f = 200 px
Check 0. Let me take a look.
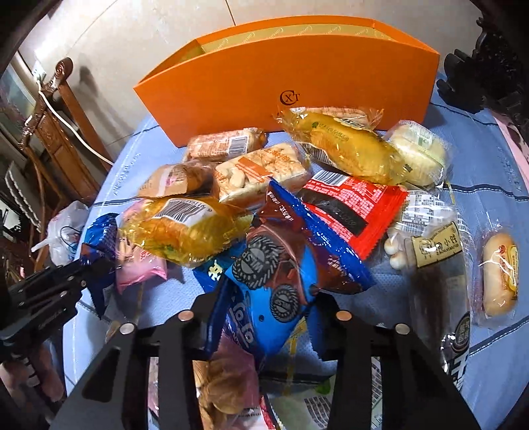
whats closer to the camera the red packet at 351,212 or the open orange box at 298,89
red packet
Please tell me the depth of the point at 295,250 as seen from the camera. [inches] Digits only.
3.9
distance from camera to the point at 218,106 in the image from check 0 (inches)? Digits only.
7.5
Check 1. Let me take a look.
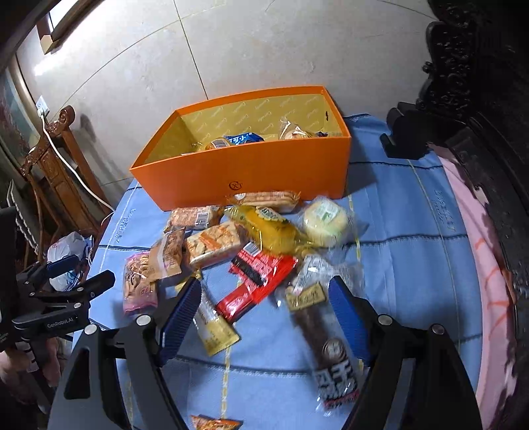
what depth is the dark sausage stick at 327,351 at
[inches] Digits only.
6.3
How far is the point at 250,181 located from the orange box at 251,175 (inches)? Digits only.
0.4
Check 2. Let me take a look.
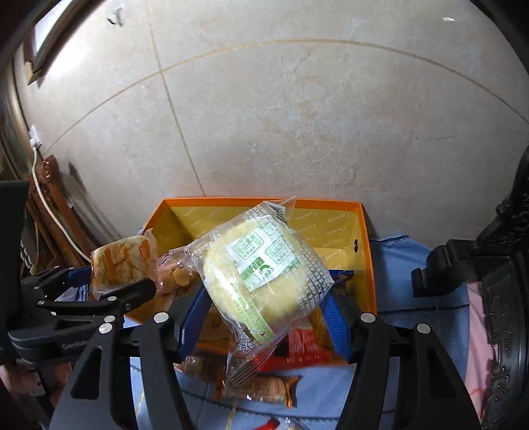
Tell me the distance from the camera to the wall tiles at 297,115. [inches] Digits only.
8.0
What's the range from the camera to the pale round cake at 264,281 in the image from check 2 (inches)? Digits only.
3.6
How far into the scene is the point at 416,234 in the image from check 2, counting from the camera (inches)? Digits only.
11.2
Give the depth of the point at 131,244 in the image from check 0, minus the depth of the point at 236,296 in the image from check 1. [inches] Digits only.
-2.8
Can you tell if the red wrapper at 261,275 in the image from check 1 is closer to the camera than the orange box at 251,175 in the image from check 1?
yes
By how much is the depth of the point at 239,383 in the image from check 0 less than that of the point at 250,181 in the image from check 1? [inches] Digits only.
7.9
